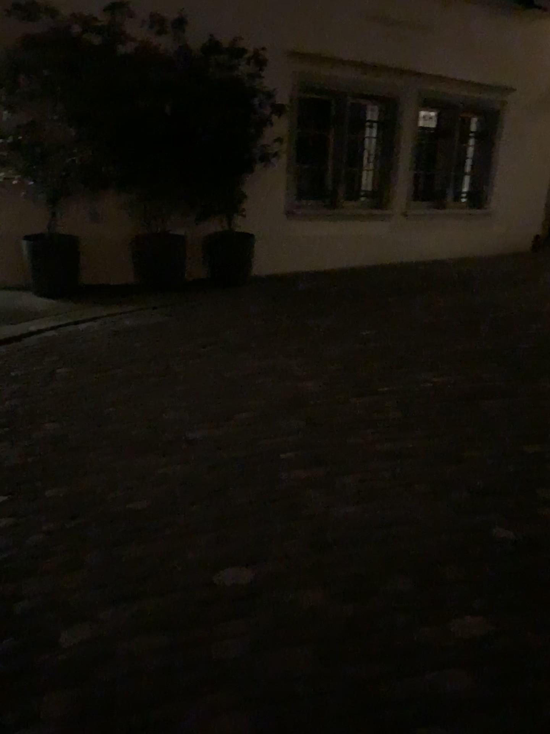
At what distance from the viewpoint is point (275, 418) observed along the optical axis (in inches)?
130

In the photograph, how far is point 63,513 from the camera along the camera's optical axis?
2418mm

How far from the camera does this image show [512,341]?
4.70 m

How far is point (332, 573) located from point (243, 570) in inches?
12.0

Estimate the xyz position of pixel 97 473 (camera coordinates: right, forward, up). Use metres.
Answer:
(-0.79, 2.72, -0.51)

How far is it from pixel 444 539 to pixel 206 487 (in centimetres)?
100

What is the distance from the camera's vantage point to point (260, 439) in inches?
121

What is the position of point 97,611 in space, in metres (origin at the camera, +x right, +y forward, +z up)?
(-0.55, 1.90, -0.79)

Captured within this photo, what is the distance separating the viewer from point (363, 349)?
14.7 ft

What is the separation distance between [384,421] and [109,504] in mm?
1507

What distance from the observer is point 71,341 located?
4.69m

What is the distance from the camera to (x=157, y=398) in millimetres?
3551

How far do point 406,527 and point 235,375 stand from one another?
1.87 metres

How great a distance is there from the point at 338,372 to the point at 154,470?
1.62m

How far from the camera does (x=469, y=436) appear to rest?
3.09 metres

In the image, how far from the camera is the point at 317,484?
265cm

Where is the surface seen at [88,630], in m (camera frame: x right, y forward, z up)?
(-0.55, 1.82, -0.81)
